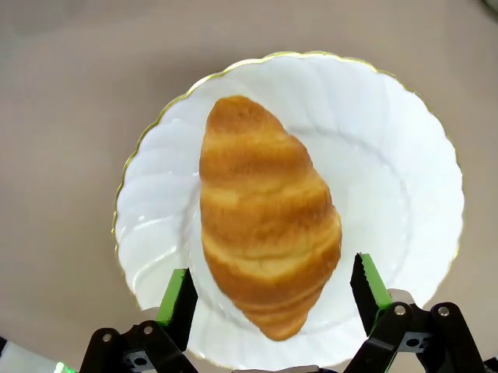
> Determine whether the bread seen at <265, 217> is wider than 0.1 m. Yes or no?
no
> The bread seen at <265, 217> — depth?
Depth: 0.112 m.
